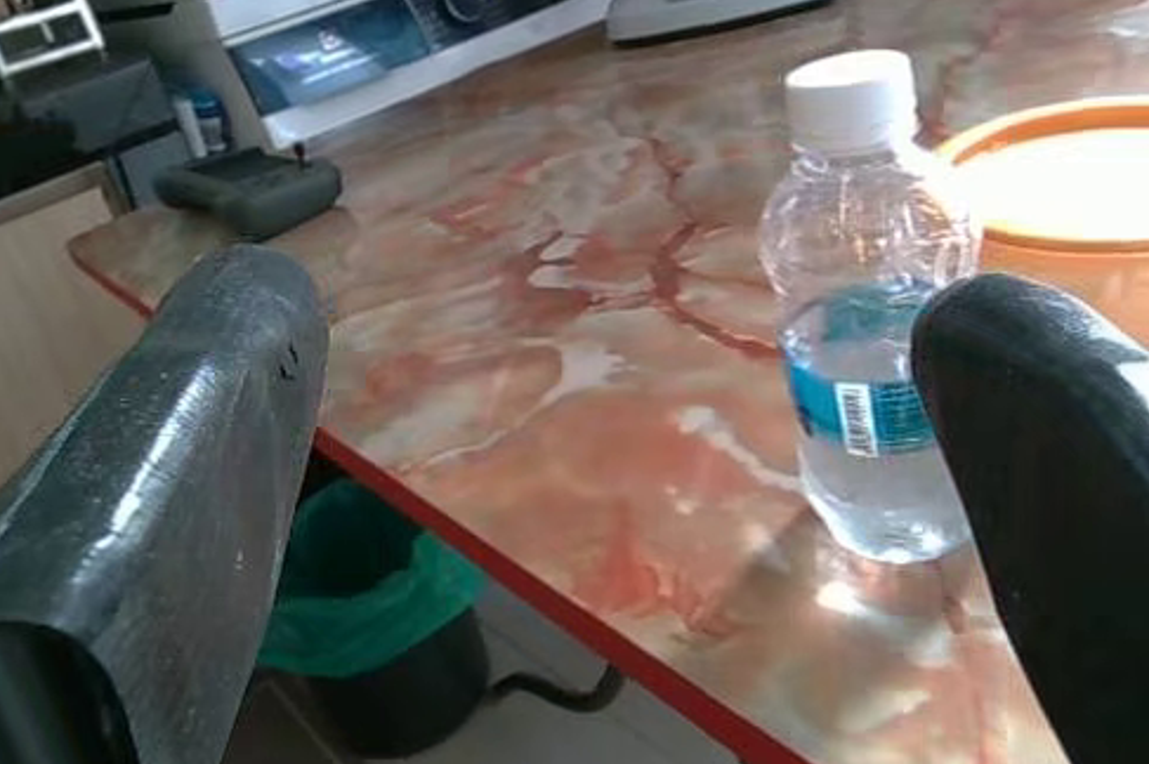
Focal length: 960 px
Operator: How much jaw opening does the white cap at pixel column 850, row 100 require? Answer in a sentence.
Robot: The white cap at pixel column 850, row 100 is approximately 2.8 centimetres in width.
